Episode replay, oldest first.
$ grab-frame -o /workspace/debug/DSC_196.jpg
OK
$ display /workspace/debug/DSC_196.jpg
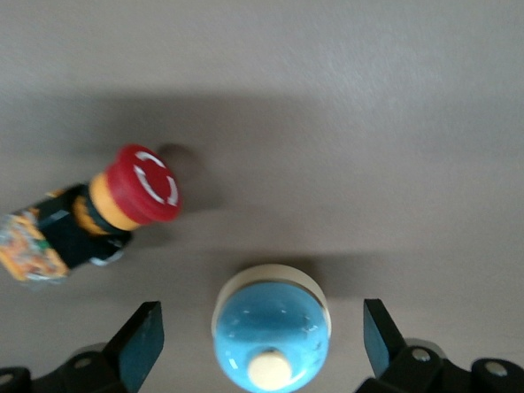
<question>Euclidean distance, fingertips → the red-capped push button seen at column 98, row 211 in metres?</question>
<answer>0.086</answer>
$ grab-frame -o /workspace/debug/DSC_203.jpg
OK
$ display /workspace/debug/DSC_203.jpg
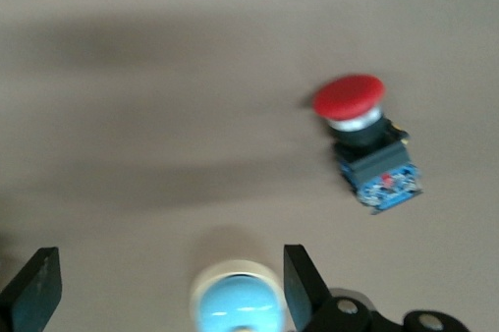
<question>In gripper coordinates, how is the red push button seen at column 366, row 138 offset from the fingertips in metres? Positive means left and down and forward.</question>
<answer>(-0.105, -0.041, 0.050)</answer>
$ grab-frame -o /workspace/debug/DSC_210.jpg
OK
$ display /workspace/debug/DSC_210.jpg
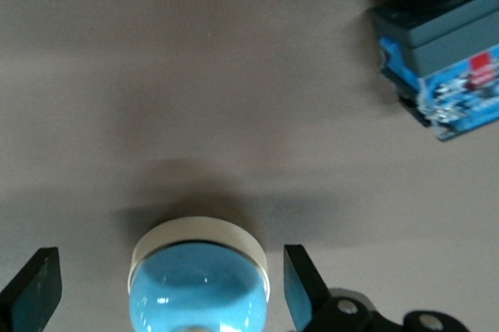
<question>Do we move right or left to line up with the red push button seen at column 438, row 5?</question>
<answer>right</answer>
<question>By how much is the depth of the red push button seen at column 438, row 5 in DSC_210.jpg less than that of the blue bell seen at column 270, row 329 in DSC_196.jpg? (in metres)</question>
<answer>0.056</answer>
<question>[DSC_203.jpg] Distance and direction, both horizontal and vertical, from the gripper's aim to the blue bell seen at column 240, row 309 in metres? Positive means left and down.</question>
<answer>(-0.039, 0.073)</answer>
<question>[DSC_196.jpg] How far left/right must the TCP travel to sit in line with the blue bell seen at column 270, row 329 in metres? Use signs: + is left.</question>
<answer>-0.004</answer>
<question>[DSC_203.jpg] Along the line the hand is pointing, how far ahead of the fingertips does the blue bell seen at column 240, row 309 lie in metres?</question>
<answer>0.068</answer>
